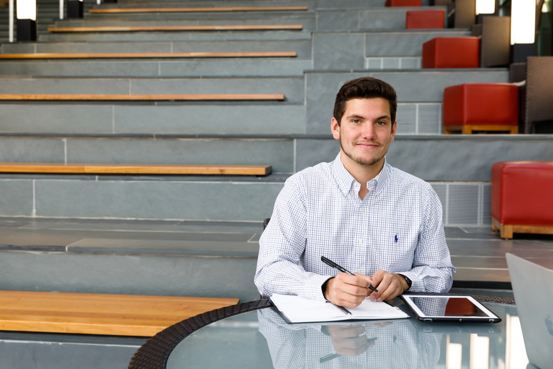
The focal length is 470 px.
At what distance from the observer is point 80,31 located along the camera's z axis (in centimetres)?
463

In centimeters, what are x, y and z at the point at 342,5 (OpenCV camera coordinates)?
(66, -180, 471)

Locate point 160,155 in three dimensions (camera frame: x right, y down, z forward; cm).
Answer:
(-68, -17, 278)

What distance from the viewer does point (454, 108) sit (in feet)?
10.1

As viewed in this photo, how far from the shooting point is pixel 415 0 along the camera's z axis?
4.76 meters

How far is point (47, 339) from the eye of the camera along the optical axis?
1.57 meters

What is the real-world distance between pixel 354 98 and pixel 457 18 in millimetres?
3482

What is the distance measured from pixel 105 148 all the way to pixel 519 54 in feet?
9.89

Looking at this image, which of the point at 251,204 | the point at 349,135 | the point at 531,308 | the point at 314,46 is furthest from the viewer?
the point at 314,46

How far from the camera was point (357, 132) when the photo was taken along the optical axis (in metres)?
1.28

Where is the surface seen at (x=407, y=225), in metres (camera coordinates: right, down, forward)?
(0.37, 0.12, 1.32)

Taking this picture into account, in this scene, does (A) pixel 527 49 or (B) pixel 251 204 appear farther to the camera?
(A) pixel 527 49

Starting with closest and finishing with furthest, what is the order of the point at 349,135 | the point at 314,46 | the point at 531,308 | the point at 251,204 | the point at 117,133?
1. the point at 531,308
2. the point at 349,135
3. the point at 251,204
4. the point at 117,133
5. the point at 314,46

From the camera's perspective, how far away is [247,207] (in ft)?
8.05

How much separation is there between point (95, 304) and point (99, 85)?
228 centimetres

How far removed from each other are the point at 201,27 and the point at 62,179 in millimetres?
2581

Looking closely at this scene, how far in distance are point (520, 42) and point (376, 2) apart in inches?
70.6

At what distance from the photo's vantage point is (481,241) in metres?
2.21

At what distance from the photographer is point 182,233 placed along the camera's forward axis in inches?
84.8

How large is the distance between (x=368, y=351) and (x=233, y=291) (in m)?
1.13

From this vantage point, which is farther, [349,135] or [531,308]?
[349,135]

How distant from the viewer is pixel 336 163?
4.55ft
